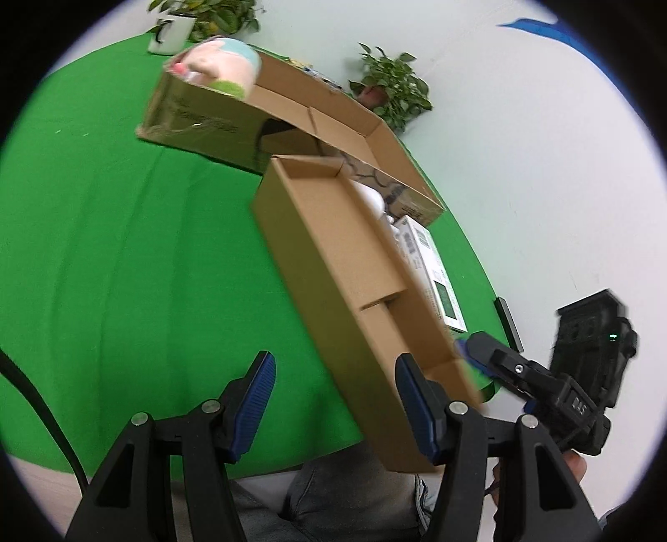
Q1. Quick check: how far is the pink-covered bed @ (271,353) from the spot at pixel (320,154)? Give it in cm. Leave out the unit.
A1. not in frame

